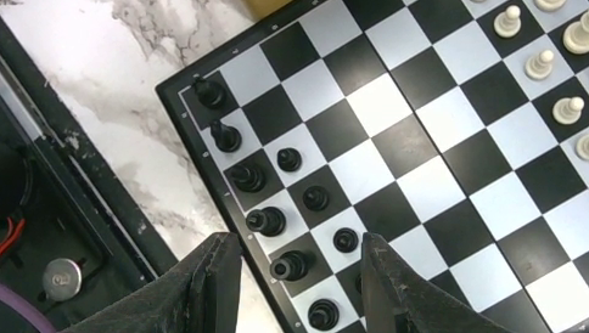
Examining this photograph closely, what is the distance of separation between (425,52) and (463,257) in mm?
131

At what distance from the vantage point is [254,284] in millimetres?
353

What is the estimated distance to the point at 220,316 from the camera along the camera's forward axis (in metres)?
0.121

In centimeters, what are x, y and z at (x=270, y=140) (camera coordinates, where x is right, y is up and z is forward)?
(-1.5, 1.7, 35.0)

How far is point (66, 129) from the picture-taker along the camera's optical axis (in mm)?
402

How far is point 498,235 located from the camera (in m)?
0.314

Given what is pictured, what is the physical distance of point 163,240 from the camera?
0.374m

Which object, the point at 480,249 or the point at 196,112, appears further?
the point at 196,112

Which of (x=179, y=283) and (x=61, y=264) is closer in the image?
(x=179, y=283)

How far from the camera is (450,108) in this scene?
1.079 feet

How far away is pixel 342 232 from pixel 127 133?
17.5 cm

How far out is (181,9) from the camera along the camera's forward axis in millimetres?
393

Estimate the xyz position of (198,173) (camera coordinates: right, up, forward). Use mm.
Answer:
(-64, -5, 358)

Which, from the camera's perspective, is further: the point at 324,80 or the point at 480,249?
the point at 324,80

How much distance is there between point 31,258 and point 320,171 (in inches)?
8.58

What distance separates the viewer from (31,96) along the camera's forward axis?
16.24 inches

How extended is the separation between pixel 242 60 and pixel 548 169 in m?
0.208

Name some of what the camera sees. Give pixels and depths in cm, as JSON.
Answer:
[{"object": "board", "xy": [480, 157], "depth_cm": 32.2}]
